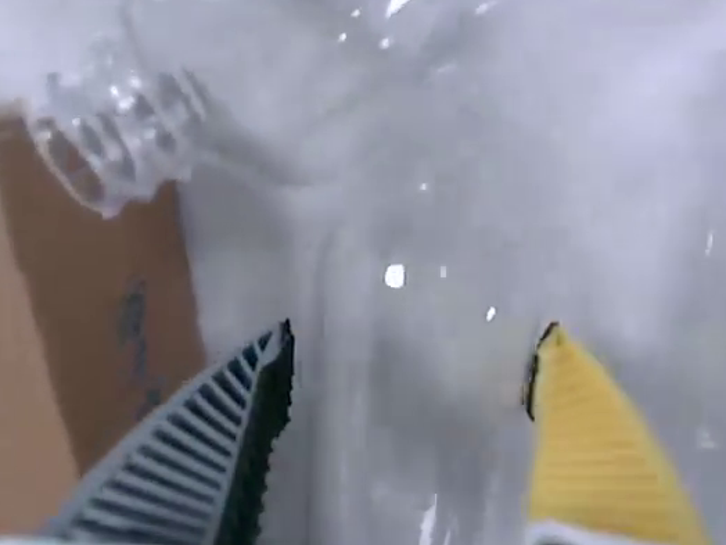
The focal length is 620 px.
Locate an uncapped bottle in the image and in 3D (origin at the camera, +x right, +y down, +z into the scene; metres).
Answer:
[263, 54], at (-0.022, -0.048, 0.136)

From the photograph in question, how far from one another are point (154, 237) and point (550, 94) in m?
0.09

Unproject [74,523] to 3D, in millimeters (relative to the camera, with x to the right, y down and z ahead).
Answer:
(-37, 32, 80)

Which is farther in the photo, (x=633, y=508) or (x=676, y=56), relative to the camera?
(x=676, y=56)

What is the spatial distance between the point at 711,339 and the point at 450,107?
7.4 centimetres

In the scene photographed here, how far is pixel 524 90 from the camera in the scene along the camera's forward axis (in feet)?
0.42

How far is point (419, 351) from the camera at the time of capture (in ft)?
0.50

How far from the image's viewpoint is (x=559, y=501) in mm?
87

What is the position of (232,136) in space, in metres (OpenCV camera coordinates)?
(-0.030, -0.032, 0.144)

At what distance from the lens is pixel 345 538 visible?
0.17 meters

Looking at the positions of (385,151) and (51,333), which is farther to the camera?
(385,151)

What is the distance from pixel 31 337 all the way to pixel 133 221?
3.5 cm

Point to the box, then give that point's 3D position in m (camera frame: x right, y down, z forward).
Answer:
(69, 319), at (-0.051, 0.008, 0.108)

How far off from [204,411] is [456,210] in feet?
0.23

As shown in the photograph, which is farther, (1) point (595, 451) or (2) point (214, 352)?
(2) point (214, 352)

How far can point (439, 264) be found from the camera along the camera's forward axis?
0.14 metres

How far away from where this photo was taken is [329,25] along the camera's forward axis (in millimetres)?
131

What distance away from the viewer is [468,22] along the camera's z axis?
0.410 feet

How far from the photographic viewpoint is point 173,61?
14.1cm
